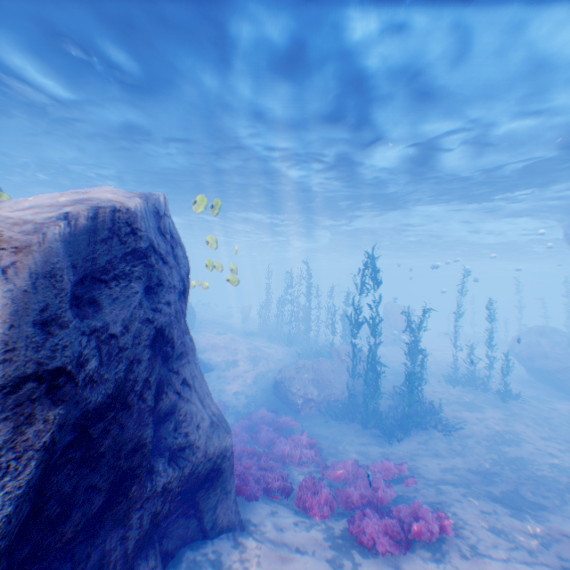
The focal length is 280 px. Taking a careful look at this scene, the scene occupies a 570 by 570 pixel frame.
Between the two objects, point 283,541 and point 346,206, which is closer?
point 283,541

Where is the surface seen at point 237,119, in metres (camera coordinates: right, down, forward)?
(-2.15, -7.46, 12.88)

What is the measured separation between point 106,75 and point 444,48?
1164cm

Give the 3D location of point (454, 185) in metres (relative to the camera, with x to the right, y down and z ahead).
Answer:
(11.03, -6.46, 18.53)

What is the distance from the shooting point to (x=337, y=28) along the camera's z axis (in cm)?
809

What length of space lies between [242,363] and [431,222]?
22030mm

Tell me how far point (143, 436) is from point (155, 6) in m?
10.6

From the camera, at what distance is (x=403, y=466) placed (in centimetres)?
973

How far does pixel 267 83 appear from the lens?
34.3 feet

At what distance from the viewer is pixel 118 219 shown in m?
3.90

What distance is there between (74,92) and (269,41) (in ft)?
28.7

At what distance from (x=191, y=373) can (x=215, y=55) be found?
9984 mm

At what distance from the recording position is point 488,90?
33.0ft

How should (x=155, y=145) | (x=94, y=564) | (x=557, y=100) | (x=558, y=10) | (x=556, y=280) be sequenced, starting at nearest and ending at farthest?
(x=94, y=564)
(x=558, y=10)
(x=557, y=100)
(x=155, y=145)
(x=556, y=280)

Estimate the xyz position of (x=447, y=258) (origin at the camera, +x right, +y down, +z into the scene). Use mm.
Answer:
(28908, -4673, 50688)

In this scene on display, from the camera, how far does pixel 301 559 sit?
5.50 metres

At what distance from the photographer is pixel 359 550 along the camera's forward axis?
5875mm

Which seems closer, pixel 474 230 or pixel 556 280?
pixel 474 230

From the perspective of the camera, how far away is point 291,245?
47.7 m

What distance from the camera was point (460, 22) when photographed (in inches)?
303

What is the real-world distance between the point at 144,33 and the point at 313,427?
16.7 metres

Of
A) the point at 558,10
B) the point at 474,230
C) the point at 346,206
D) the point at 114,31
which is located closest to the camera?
the point at 558,10

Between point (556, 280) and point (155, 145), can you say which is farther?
point (556, 280)
